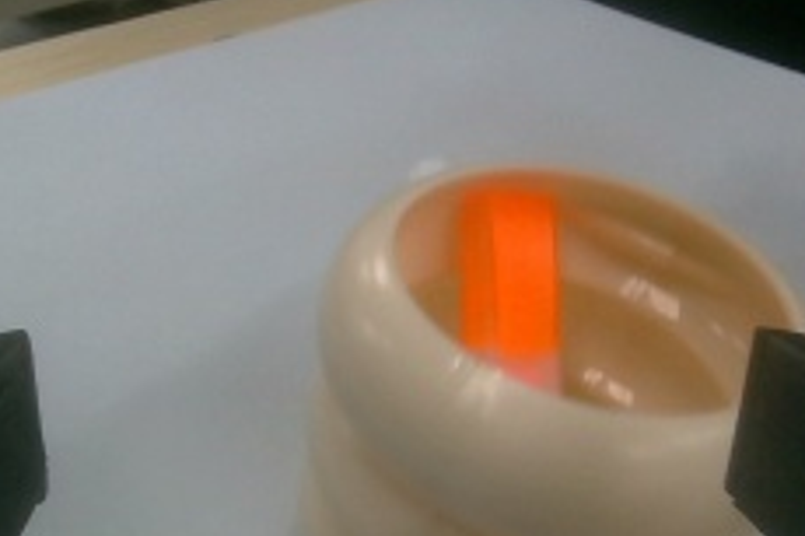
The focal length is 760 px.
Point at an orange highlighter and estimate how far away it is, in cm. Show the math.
Position in the image: (509, 215)
Opposite edges: (463, 289), (558, 289)
Apparent size = 558 - 463 = 95 px
Actual size ≈ 2.1 cm
Distance from the camera = focal length × actual size / apparent size = 760 × 2.1 / 95 = 16.8 cm
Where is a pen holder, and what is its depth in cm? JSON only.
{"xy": [526, 530], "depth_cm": 12.9}
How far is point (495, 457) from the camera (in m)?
0.124
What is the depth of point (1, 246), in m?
0.297
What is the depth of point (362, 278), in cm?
14.7
